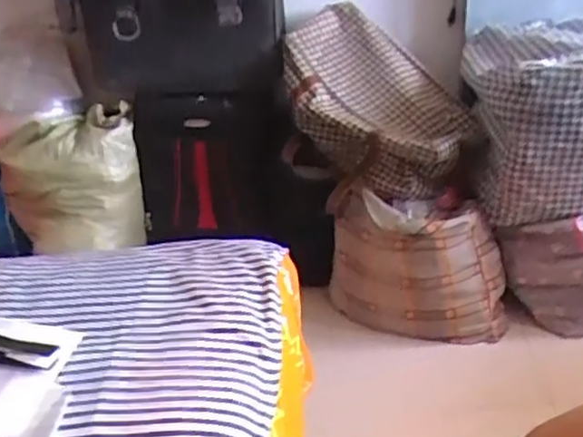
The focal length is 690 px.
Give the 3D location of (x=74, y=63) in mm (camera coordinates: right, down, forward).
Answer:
(-568, -408, 1828)

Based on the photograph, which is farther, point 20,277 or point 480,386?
point 480,386

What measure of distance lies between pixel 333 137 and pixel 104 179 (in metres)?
0.596

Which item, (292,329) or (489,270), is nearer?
(292,329)

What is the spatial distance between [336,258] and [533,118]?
56.3 centimetres

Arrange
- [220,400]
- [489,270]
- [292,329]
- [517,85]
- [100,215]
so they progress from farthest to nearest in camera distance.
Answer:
[100,215]
[489,270]
[517,85]
[292,329]
[220,400]

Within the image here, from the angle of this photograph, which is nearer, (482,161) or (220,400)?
(220,400)

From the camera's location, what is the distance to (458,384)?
1.564 m

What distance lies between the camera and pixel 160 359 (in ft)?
3.067

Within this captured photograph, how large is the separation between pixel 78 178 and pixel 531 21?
1227 millimetres

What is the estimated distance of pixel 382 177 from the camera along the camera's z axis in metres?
1.622

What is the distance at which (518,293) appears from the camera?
168.1 centimetres

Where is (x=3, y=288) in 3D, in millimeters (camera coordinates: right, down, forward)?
(-453, 111, 1101)

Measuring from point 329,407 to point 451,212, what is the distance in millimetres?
558

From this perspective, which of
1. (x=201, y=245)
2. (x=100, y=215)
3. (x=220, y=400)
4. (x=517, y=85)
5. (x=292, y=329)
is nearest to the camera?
(x=220, y=400)

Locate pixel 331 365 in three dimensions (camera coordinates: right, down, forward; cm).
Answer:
(9.0, 33.1, 154.4)

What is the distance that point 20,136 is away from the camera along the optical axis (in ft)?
5.918

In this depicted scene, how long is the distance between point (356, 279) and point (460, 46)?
0.725m

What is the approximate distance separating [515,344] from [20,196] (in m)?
1.299

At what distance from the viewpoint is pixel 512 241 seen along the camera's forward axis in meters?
1.587

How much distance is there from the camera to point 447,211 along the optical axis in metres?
1.695

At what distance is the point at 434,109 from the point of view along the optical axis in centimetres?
179.7

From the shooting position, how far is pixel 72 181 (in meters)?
1.748
